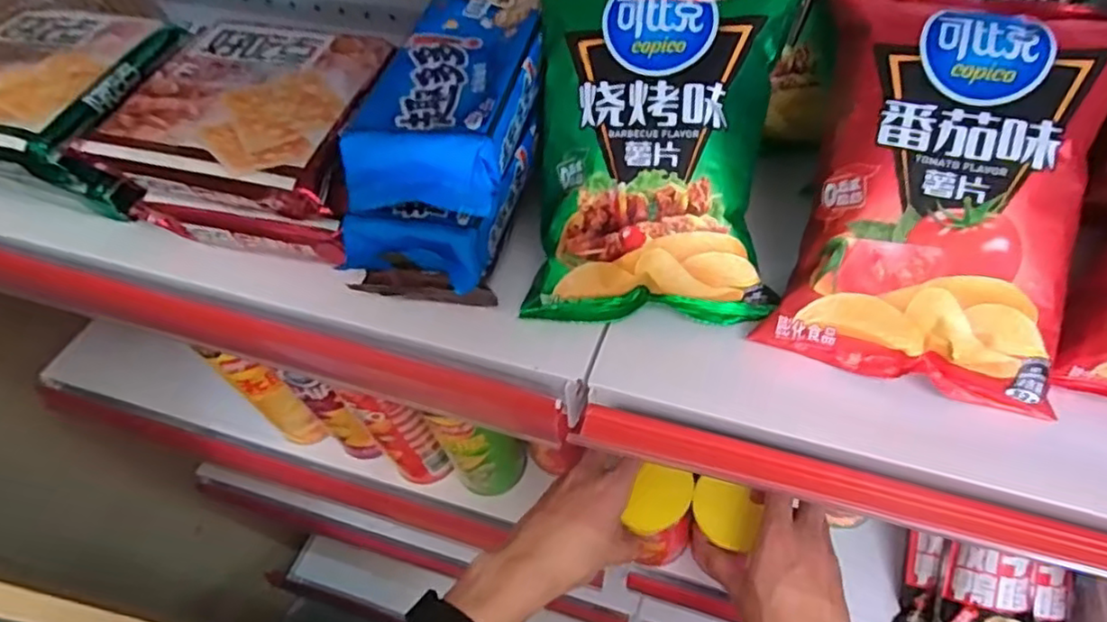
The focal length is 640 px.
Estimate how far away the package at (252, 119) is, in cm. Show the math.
Edge pixels: (76, 141), (330, 213)
Actual span ≈ 15.0 cm
Apparent span = √((330 − 76)² + (213 − 141)²) = 264 px
Depth = focal length × actual span ÷ apparent span = 640 × 15.0 ÷ 264 = 36.4 cm
